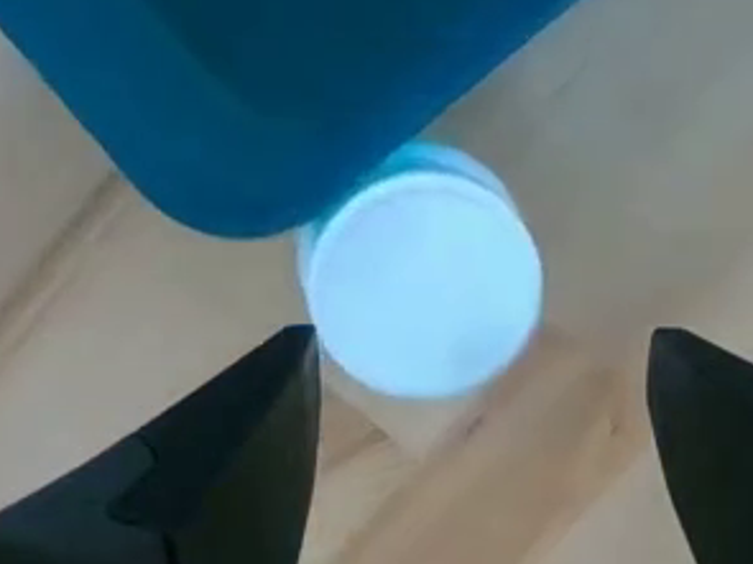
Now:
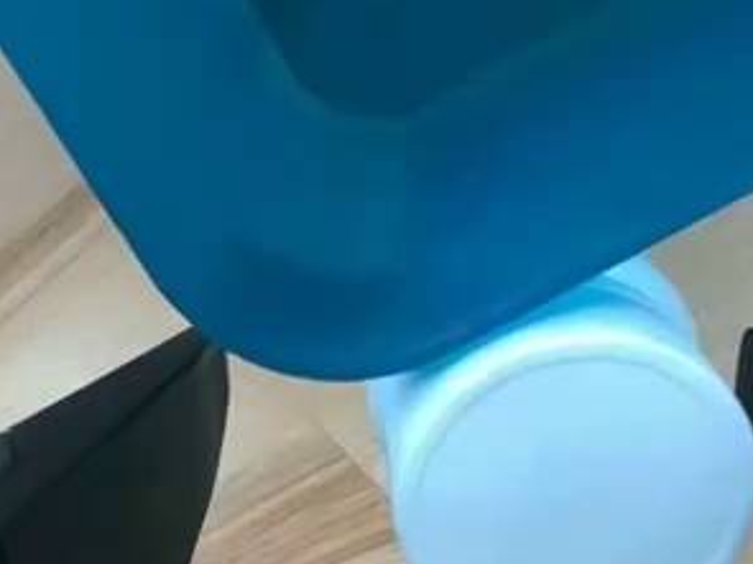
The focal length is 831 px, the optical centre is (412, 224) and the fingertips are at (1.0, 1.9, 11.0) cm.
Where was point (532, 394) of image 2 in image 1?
[383, 221]
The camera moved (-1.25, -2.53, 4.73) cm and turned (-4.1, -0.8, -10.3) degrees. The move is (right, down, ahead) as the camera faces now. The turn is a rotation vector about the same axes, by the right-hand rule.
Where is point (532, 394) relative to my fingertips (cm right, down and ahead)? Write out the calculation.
In image 1: (383, 221)
Lens distortion: small
Corrected for the turn = (383, 221) rotated by (4.1, 0.8, 10.3) degrees = (401, 158)
Shift in y = 158 − 394 = -236 px
Pixels from centre = 158 − 224 = -66 px
Depth = (focal length × move down − pixels from centre × move ahead) ÷ shift = (831 × (-2.53) − (-66) × 4.73) ÷ (-236) = (-2102.43 − (-312.18)) ÷ (-236) = -1790.25 ÷ (-236) = 7.6 cm
Right of the camera = (x − centre x) × depth ÷ focal length = (532 − 412) × 7.6 ÷ 831 = 1.1 cm
Down from the camera = (y − centre y) × depth ÷ focal length = (394 − 224) × 7.6 ÷ 831 = 1.6 cm
From the fingertips = (right, down, depth) − fingertips = (1.1, 1.6, 7.6) − (1.0, 1.9, 11.0) = (0.1, -0.3, -3.4) cm
Between the fingers? maybe
